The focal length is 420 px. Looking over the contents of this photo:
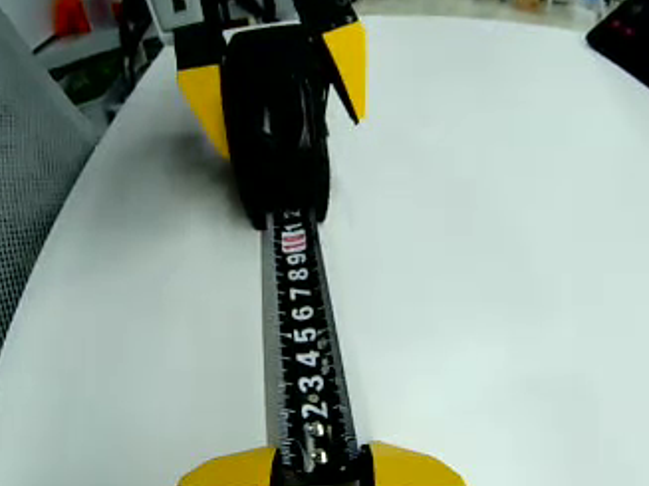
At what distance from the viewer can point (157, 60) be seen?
426mm

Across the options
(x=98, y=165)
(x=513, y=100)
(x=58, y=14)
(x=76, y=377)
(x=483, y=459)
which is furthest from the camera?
(x=58, y=14)

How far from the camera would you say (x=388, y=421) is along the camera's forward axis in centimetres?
13.5

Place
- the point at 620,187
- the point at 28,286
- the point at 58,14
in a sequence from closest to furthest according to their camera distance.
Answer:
the point at 28,286, the point at 620,187, the point at 58,14

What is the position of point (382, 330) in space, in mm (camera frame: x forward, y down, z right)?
(163, 35, 23)

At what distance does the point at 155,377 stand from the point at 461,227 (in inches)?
6.17

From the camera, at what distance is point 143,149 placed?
27.3cm

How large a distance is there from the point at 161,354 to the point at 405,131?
0.202m

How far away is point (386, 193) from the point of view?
0.223 meters

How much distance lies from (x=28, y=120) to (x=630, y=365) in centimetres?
38.7

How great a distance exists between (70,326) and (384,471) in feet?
0.503

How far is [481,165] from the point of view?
0.240m

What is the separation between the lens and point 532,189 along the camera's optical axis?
0.223 m

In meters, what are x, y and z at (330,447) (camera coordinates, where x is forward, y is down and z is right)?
(0.117, 0.062, 0.002)

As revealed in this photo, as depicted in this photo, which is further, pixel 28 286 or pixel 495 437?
pixel 28 286

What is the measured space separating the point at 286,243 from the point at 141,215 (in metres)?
0.094

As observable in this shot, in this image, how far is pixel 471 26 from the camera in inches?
18.29

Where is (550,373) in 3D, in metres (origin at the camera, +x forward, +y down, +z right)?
(0.142, 0.051, 0.089)

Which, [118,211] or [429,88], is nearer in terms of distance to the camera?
[118,211]

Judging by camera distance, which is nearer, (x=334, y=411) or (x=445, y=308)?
(x=334, y=411)

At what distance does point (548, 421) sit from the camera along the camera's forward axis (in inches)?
5.06

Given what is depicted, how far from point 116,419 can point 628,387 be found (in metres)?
0.204

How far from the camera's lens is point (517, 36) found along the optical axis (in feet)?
1.455
